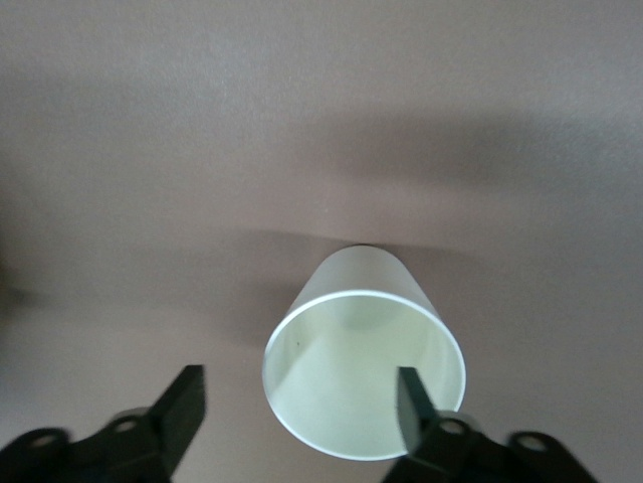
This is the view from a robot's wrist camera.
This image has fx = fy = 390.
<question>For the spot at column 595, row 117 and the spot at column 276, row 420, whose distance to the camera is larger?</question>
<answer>The spot at column 276, row 420 is deeper.</answer>
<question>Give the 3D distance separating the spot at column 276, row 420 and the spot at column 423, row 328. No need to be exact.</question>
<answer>I get 13 cm.</answer>
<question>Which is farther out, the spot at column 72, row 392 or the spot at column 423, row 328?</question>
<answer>The more distant is the spot at column 72, row 392.</answer>
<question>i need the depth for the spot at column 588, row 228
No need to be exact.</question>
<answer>Around 20 cm.</answer>
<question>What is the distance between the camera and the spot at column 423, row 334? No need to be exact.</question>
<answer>About 20 cm.</answer>
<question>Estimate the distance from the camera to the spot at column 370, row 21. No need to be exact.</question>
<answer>It's 18 cm away.</answer>
